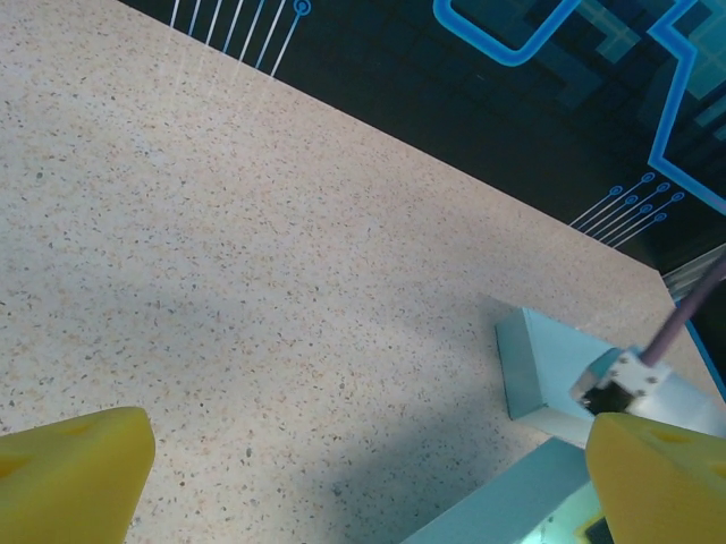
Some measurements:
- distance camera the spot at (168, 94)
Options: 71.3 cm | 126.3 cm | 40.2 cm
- 40.2 cm
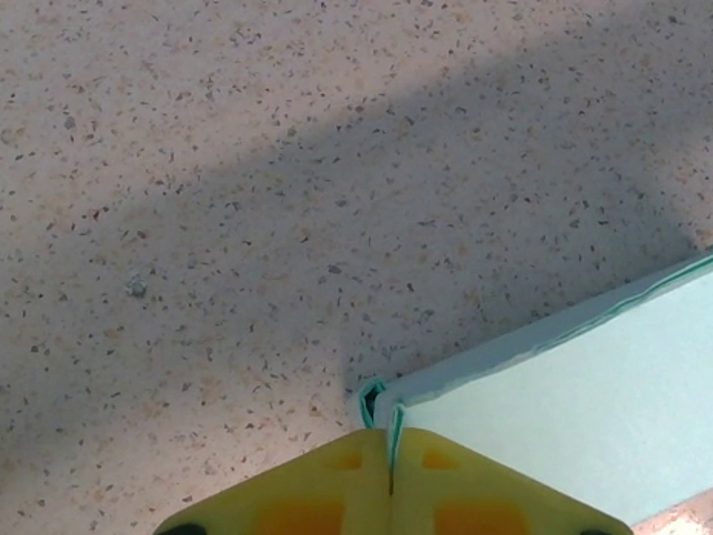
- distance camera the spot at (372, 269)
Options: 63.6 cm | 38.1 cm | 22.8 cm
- 22.8 cm
